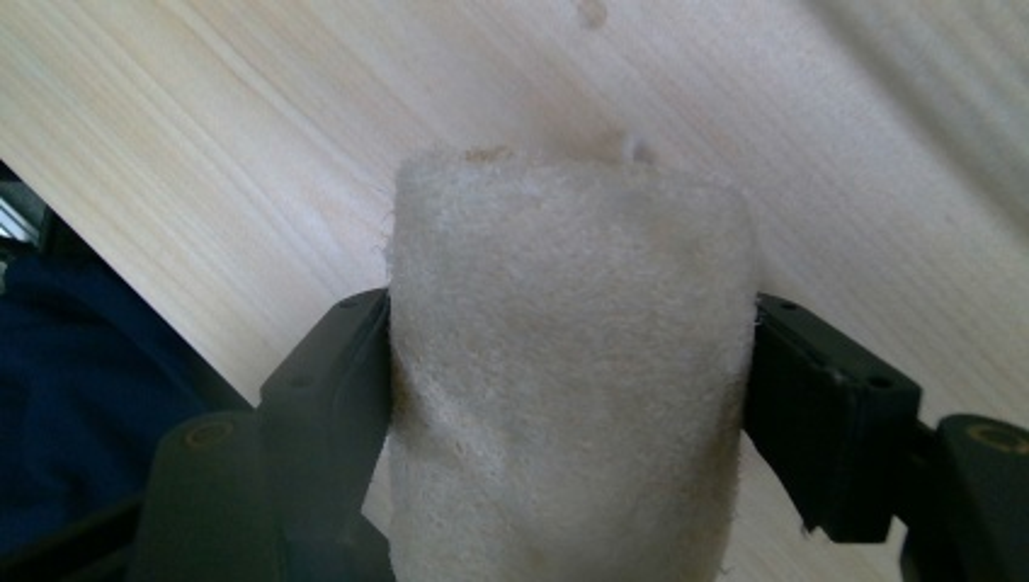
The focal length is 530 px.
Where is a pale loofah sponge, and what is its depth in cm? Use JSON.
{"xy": [573, 289], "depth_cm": 6.9}
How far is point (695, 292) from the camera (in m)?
0.07
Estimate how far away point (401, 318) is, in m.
0.08
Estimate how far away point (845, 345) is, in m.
0.08
